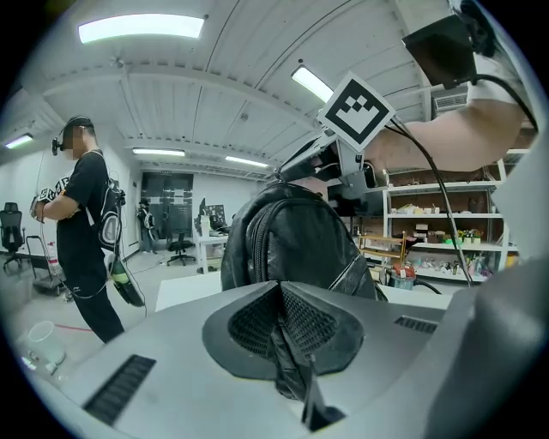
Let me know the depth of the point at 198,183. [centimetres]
386.2 centimetres, roughly.
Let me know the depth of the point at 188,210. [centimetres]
379.7 centimetres, roughly.
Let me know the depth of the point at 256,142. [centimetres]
295.6 centimetres, roughly.
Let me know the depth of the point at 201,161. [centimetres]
336.9 centimetres, roughly.
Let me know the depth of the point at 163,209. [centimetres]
333.3 centimetres, roughly.
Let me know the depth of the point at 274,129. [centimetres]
245.1 centimetres, roughly.
